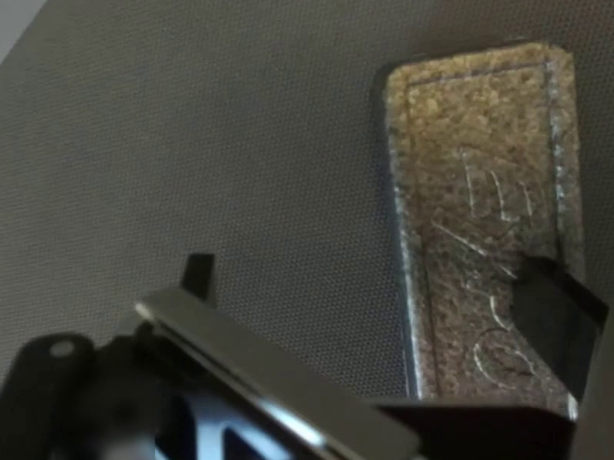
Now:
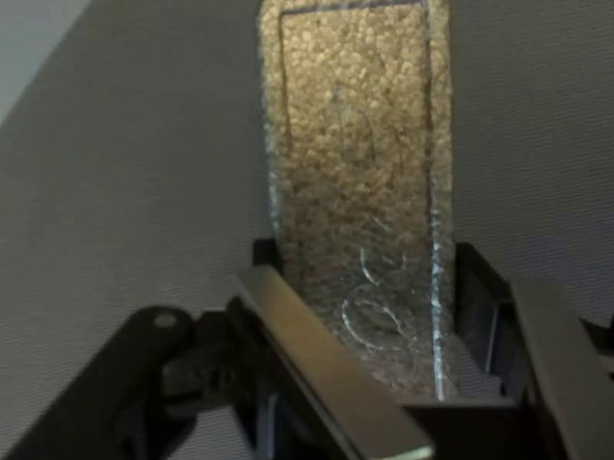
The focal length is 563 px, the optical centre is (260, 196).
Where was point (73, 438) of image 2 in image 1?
on the gripper
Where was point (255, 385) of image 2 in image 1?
on the gripper
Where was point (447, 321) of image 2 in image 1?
moved
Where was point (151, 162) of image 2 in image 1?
[105, 162]
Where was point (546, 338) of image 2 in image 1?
on the gripper
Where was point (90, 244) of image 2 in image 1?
[38, 250]
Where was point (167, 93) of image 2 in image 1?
[124, 82]
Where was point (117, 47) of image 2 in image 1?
[67, 27]
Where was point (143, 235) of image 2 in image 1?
[96, 244]
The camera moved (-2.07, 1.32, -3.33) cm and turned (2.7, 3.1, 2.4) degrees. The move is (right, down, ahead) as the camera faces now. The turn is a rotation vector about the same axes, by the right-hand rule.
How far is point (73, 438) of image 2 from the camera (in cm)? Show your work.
In image 1: it moves with the camera, so can't triangulate
Estimated depth ≈ 8.0 cm
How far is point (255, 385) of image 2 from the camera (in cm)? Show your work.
In image 1: it moves with the camera, so can't triangulate
Estimated depth ≈ 11.4 cm
